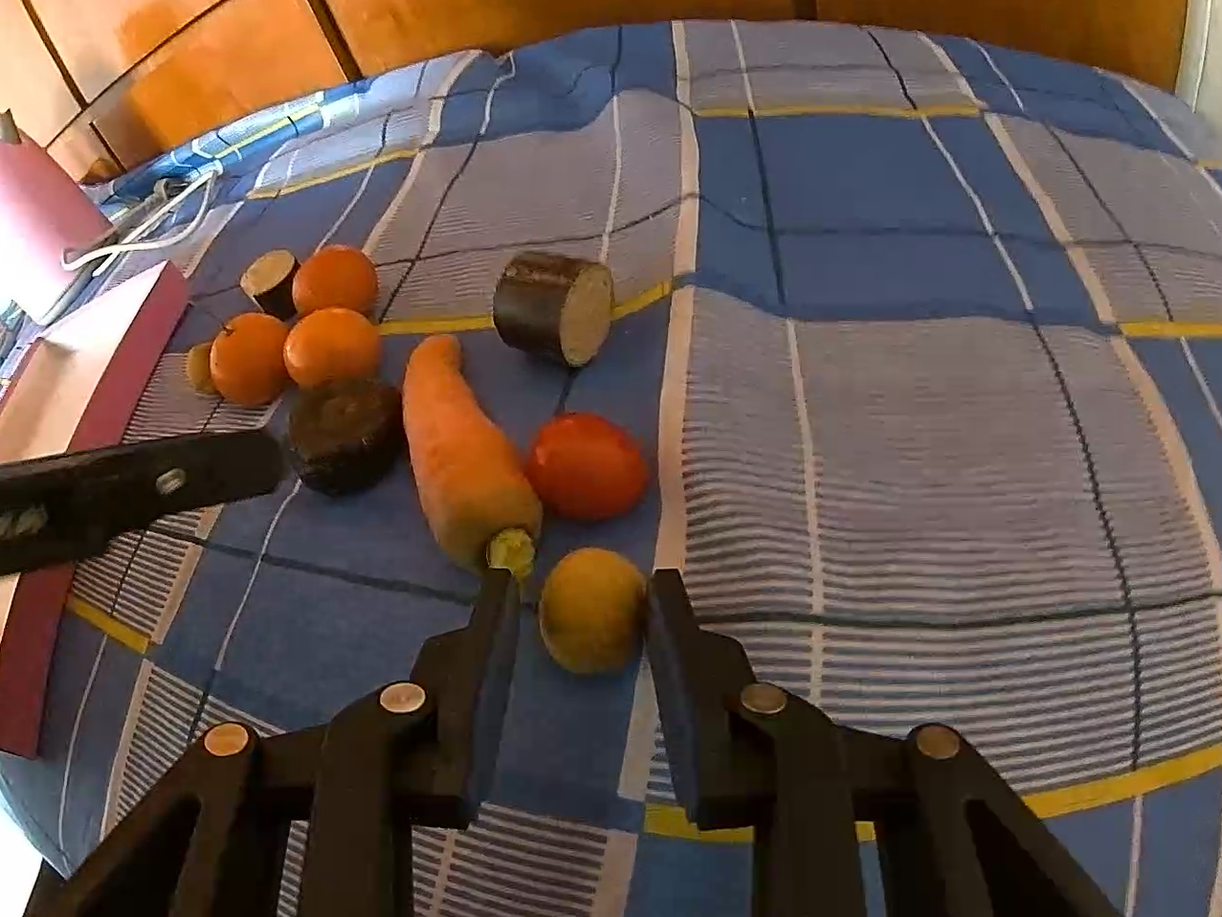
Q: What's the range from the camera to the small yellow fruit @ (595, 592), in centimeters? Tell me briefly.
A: The estimated depth of the small yellow fruit @ (595, 592) from the camera is 12 centimetres.
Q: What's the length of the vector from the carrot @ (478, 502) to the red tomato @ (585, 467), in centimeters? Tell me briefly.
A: The Euclidean distance from the carrot @ (478, 502) to the red tomato @ (585, 467) measures 3 centimetres.
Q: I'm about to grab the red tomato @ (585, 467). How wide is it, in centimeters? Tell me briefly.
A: The width of the red tomato @ (585, 467) is 3 centimetres.
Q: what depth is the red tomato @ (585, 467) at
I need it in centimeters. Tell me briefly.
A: The red tomato @ (585, 467) has a depth from the camera of 15 centimetres.
